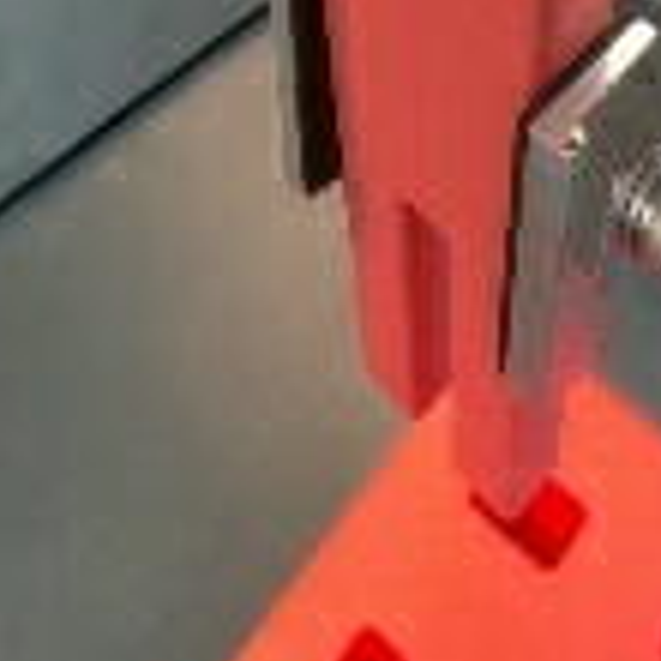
Q: Work out how far the spot at pixel (21,261) is from the camera's viewpoint. A rough figure will do.
A: 45 cm.
Q: Please report the distance between the lens and the spot at pixel (63,273). A rough figure will do.
A: Roughly 44 cm.
Q: How much distance lies between the spot at pixel (303,243) and the spot at pixel (177,231), point to point? A rough figure will do.
A: 6 cm or so.
Q: Which is closer: the spot at pixel (303,243), the spot at pixel (333,645)?
A: The spot at pixel (333,645) is nearer.
